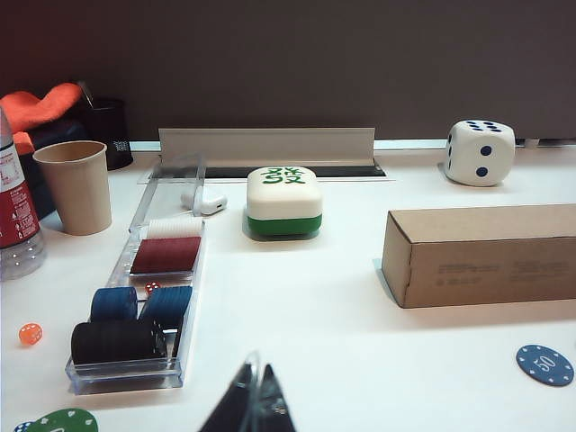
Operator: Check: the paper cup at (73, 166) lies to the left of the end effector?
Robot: yes
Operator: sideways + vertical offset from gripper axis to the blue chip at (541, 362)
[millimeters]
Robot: To line the gripper up with the blue chip at (541, 362) in its own frame, it should move 193 mm to the right and 167 mm down.
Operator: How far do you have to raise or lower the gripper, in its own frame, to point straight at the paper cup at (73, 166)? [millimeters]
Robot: In the gripper frame, the vertical correction needed to align with the paper cup at (73, 166) is 82 mm down.
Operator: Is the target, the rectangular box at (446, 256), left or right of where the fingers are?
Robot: Right!
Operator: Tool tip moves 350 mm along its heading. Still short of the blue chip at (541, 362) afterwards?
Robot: no
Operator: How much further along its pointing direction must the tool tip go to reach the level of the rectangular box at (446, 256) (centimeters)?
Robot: Something like 22 cm.
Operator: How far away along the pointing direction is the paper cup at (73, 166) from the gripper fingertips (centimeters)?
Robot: Roughly 33 cm.
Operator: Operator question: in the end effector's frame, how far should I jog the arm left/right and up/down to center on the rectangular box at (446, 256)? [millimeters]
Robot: Move the gripper 135 mm to the right and 118 mm down.
